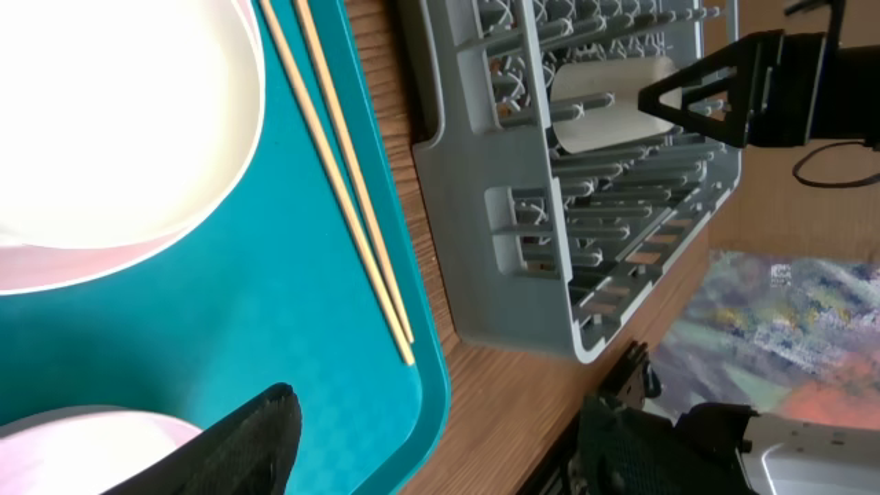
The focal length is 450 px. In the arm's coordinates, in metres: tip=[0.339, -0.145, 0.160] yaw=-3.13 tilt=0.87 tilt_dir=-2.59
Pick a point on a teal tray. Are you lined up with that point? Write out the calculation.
Teal tray: at (242, 314)
Going straight down, the gripper lands at: (190, 304)
Gap right in the image ≈ 0.024 m
Gap up in the image ≈ -0.008 m
Image right, in the arm's axes = (cos(yaw), sin(yaw)) = (cos(-3.13), sin(-3.13)) = (-1.000, -0.012)
Image up, in the arm's axes = (-sin(yaw), cos(yaw)) = (0.012, -1.000)
Move = gap right × image right + gap up × image up = 0.024 × (-1.000, -0.012) + (-0.008) × (0.012, -1.000) = (-0.024, 0.008) m
New position = tip + move = (0.339, -0.145) + (-0.024, 0.008) = (0.315, -0.137) m
Length of the move = √((-0.024)² + 0.008²) = 0.025 m
Lined up (within 0.02 m)? 0.025 ≥ 0.02, so no
